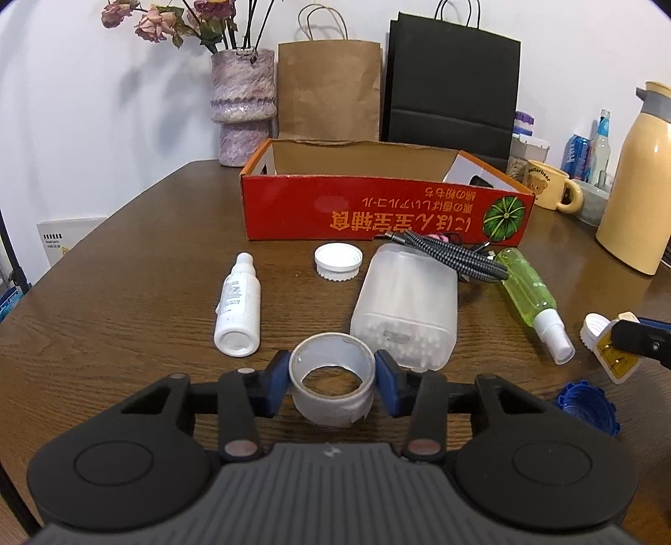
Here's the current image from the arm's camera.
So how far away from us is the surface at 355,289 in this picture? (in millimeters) It's about 255 mm away.
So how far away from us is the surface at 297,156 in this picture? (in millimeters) It's about 479 mm away.
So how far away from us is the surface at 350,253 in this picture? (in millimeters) It's about 270 mm away.
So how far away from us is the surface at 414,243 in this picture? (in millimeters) It's about 216 mm away.
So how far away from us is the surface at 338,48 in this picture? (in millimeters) It's about 484 mm away.
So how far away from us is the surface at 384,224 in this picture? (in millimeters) It's about 314 mm away.
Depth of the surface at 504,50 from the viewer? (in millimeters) The surface at 504,50 sits about 407 mm away.
